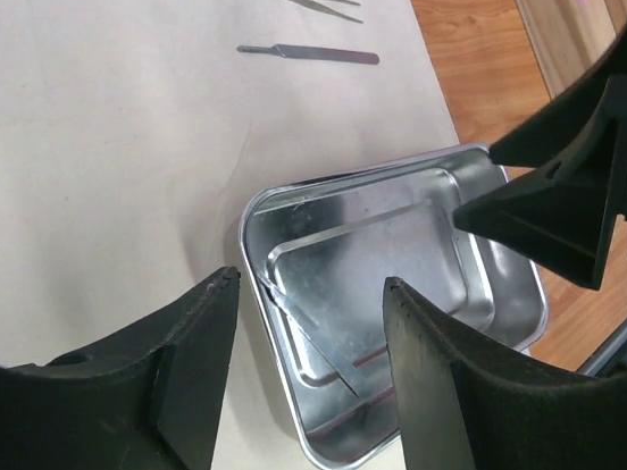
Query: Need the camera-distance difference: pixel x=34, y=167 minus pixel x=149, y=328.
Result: Approximately 128 mm.
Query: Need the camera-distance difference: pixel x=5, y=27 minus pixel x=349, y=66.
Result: Approximately -120 mm.
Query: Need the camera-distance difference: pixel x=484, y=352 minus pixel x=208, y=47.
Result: Approximately -198 mm.
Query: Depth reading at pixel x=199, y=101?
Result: Approximately 273 mm.
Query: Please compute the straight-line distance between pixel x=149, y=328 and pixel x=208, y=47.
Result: Approximately 238 mm.
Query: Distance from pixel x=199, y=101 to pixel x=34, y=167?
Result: Approximately 100 mm.
